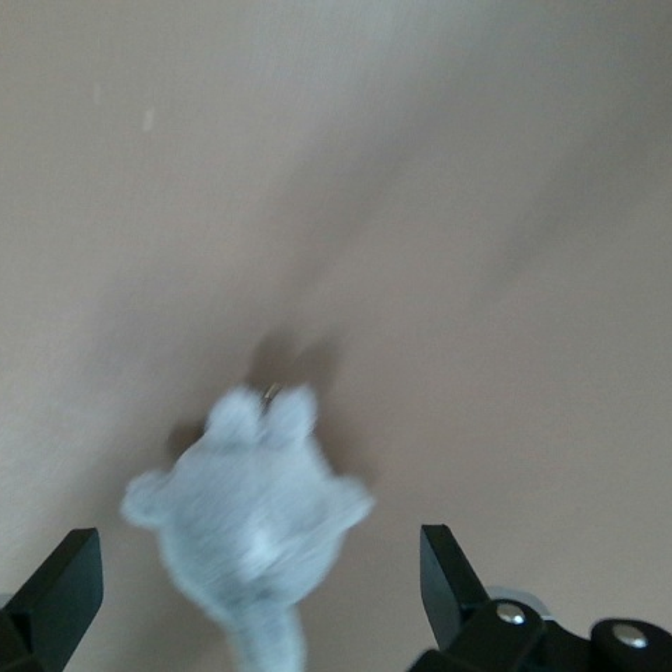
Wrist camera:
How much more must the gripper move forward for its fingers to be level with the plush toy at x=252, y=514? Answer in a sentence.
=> The forward distance from the fingertips along the tool axis to the plush toy at x=252, y=514 is 5.0cm.
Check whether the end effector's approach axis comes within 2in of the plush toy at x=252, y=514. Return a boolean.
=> True
